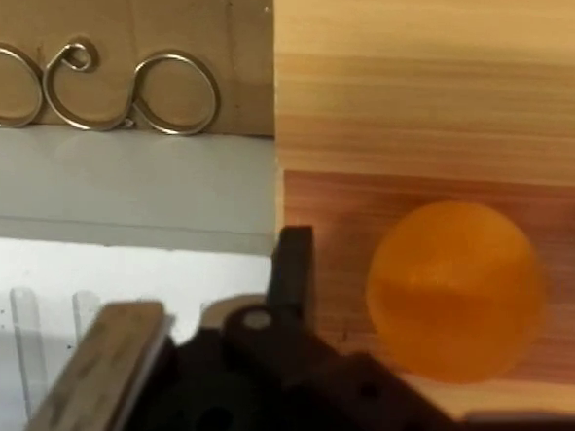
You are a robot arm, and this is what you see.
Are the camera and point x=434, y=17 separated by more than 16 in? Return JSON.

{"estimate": false}

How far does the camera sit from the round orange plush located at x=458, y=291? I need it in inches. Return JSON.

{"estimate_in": 7.4}

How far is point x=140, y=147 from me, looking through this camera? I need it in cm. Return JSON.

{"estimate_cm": 29.7}

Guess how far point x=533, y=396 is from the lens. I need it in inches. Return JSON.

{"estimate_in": 8.9}

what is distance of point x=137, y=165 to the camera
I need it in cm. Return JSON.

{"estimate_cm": 27.8}

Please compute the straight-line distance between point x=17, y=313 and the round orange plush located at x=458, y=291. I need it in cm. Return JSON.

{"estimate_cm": 13.4}

